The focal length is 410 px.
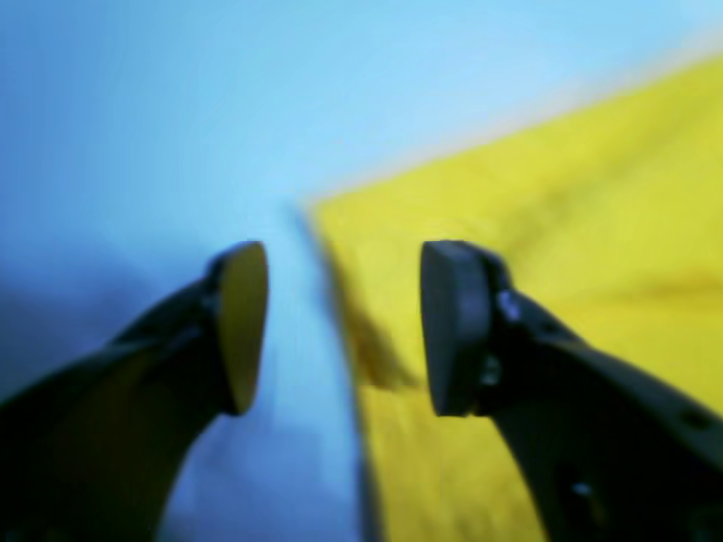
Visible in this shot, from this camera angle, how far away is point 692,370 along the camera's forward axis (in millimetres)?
200

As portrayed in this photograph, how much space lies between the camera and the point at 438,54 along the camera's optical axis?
21.9 cm

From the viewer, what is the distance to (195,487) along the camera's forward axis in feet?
0.825

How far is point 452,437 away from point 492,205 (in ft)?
0.414

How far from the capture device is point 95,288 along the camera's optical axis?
0.860 ft

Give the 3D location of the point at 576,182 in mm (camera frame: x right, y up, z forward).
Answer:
(109, 45, 211)

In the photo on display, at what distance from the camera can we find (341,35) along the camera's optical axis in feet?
0.747

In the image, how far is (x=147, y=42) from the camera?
0.249 meters

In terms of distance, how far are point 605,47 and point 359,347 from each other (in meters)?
0.198

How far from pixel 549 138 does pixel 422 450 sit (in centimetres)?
17.8

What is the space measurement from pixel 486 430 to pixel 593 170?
0.145 m

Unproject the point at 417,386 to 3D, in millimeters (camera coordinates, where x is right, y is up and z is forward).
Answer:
(31, -63, 224)

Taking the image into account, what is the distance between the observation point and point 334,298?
0.233 meters

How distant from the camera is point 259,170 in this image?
0.787 feet

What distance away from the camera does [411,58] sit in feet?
0.727

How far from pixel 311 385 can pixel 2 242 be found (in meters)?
0.239

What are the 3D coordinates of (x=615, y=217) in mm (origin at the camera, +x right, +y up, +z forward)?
(128, 27, 208)

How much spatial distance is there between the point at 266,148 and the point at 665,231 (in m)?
0.214
